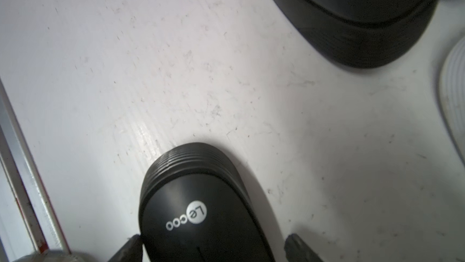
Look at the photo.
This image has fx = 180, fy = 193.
- distance, fingertips to the black mouse: 17 mm
